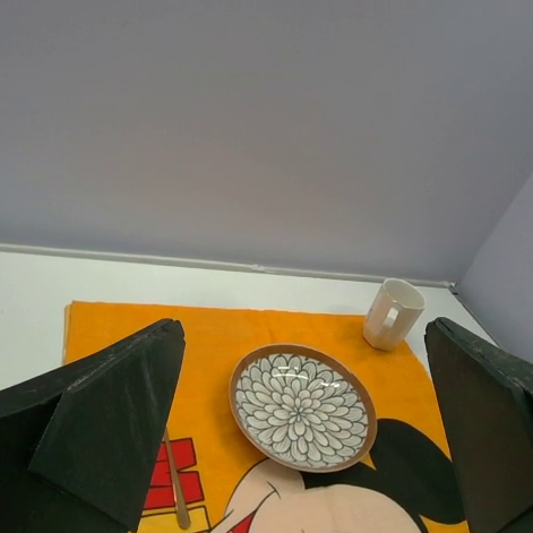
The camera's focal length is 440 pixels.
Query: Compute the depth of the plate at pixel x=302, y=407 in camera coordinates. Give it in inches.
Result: That's 23.8 inches.
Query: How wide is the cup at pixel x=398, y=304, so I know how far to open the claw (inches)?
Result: Close to 2.9 inches.
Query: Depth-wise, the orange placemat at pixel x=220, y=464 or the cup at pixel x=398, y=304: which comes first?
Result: That's the orange placemat.
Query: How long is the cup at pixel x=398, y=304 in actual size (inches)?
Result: Around 5.0 inches long.
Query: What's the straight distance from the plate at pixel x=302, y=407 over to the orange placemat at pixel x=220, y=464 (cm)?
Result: My estimate is 14.2 centimetres.
